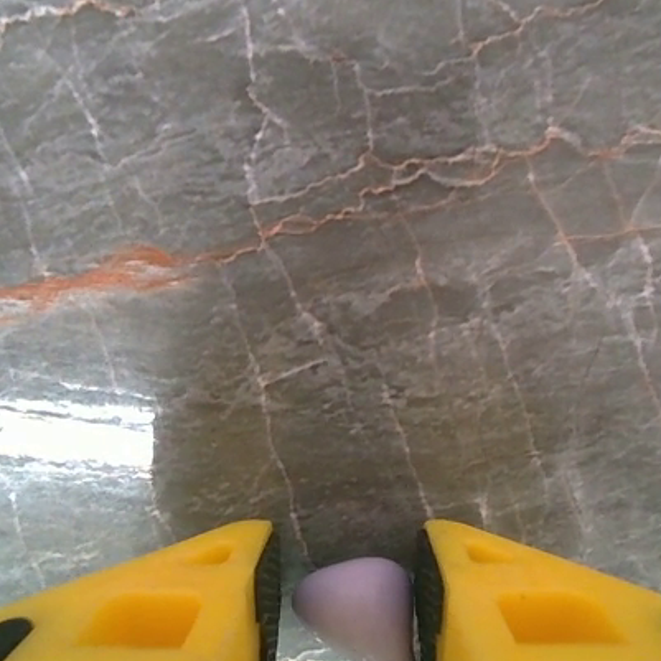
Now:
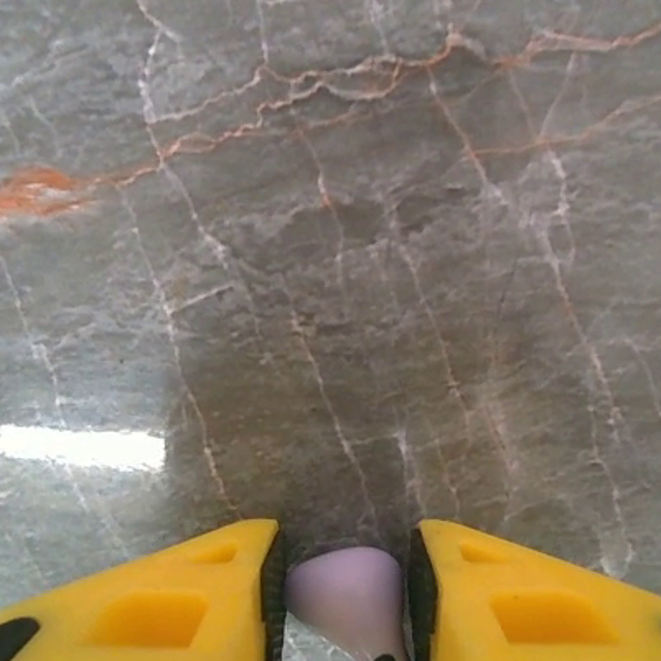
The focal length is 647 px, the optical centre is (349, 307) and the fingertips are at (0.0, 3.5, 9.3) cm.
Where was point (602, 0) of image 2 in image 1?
out of view
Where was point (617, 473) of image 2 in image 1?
out of view
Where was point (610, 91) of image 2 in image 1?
out of view
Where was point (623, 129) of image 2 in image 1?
out of view
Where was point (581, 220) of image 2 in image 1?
out of view
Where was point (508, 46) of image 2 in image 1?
[604, 140]
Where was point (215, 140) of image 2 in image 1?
[316, 222]
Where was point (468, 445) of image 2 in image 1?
[546, 510]
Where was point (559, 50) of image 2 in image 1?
[652, 144]
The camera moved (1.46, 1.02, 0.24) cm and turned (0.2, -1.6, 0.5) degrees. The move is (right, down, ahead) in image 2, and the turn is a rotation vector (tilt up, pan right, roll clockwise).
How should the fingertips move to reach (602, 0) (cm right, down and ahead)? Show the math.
Same point in image 1: out of view, so can't triangulate
Estimated depth ~ 7.4 cm
Right of the camera = (x - centre x) * depth / focal length = (602 - 349) * 7.4 / 647 = 2.9 cm
Down from the camera = (y - centre y) * depth / focal length = (0 - 307) * 7.4 / 647 = -3.5 cm
From the fingertips = (right, down, depth) - fingertips = (2.9, -3.5, 7.4) - (0.0, 3.5, 9.3) = (2.9, -7.0, -1.9) cm
Between the fingers? no
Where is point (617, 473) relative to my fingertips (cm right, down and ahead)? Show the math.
Same point in image 1: out of view, so can't triangulate
Estimated depth ~ 8.9 cm
Right of the camera = (x - centre x) * depth / focal length = (617 - 349) * 8.9 / 647 = 3.7 cm
Down from the camera = (y - centre y) * depth / focal length = (473 - 307) * 8.9 / 647 = 2.3 cm
From the fingertips = (right, down, depth) - fingertips = (3.7, 2.3, 8.9) - (0.0, 3.5, 9.3) = (3.7, -1.2, -0.4) cm
Between the fingers? maybe
